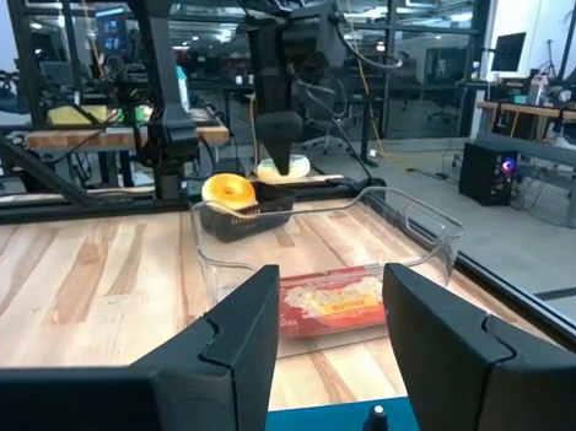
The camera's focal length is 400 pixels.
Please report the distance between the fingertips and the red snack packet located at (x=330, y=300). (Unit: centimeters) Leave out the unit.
30.9
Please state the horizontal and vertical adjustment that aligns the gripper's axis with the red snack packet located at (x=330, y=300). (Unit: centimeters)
1.7 to the right and 16.7 down
